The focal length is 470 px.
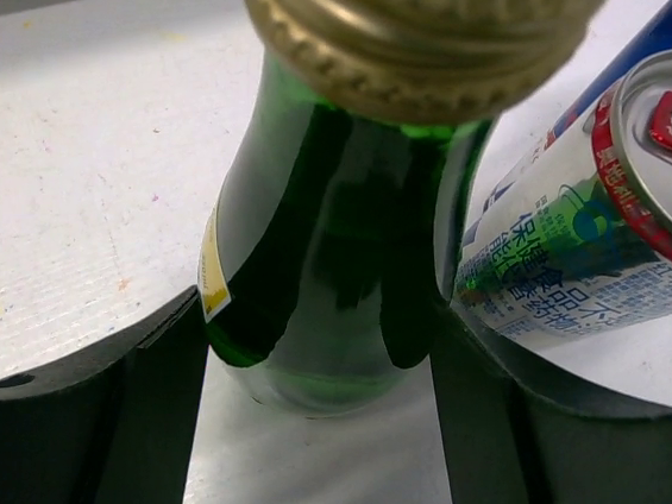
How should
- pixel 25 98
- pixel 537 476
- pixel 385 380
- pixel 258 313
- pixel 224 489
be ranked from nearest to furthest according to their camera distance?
pixel 537 476
pixel 258 313
pixel 385 380
pixel 224 489
pixel 25 98

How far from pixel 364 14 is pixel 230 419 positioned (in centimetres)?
16.6

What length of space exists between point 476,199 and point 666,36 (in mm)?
120

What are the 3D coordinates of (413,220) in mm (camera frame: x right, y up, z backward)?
(14, 6, -87)

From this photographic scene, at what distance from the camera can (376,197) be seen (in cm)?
8.1

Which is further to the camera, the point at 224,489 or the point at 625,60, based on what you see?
the point at 224,489

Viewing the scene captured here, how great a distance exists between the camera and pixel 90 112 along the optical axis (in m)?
0.222

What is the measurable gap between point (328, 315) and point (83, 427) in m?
0.052

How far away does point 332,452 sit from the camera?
0.606 ft

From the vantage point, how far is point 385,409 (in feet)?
0.633

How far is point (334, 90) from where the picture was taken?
0.061 metres

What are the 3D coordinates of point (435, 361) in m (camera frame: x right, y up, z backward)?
(0.028, -0.030, -0.129)

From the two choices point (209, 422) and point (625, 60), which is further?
point (209, 422)

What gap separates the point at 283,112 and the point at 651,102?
0.076 metres

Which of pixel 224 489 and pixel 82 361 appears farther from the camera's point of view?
pixel 224 489

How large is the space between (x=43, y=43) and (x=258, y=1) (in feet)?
0.767

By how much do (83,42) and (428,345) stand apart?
0.229 meters

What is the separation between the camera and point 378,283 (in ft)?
0.323

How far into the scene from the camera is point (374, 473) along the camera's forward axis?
0.184 meters

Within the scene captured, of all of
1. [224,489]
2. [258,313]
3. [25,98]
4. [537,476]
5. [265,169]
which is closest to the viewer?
[537,476]

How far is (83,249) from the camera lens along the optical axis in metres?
0.199

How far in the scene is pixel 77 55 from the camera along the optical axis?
0.760 ft

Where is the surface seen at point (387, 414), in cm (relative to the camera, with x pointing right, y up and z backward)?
(2.1, -6.7, -19.2)
